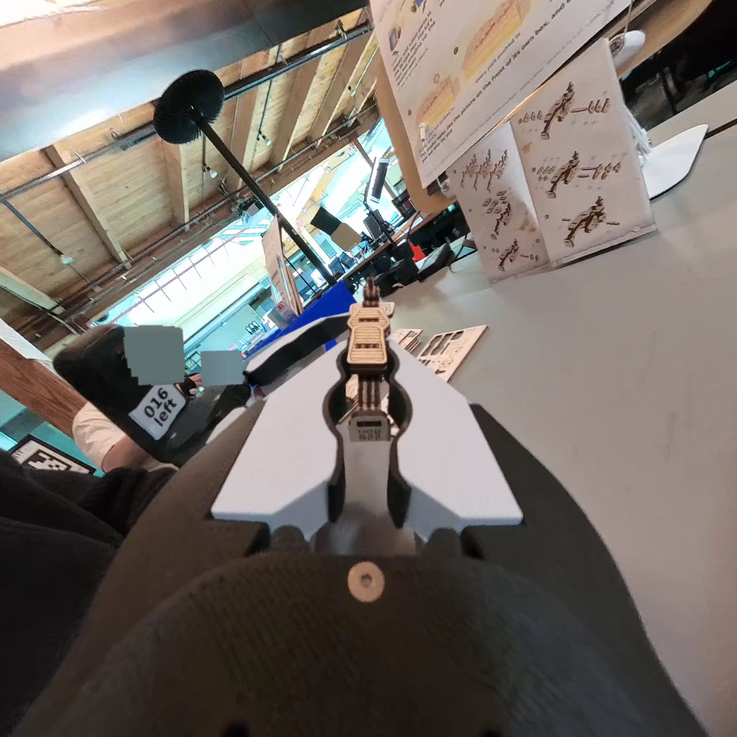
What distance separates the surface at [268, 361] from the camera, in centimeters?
Approx. 22.9 centimeters.

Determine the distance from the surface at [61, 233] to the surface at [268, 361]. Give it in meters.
Approx. 5.646 meters.

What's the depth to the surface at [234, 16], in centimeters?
Approx. 225.9 centimeters.

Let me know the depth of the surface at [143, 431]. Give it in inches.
Approx. 8.6 inches.

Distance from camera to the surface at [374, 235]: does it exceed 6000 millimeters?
No.

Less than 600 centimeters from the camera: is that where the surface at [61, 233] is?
Yes.

